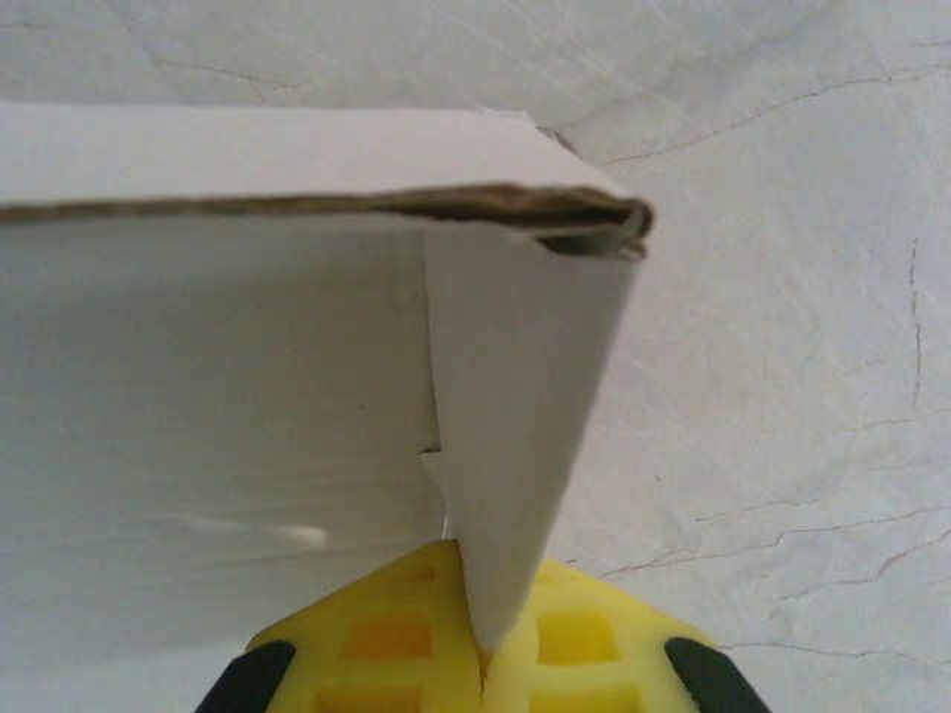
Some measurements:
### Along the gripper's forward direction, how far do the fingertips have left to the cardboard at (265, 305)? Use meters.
0.044m

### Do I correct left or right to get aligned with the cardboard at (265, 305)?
Left

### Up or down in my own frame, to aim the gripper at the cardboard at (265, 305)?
Up

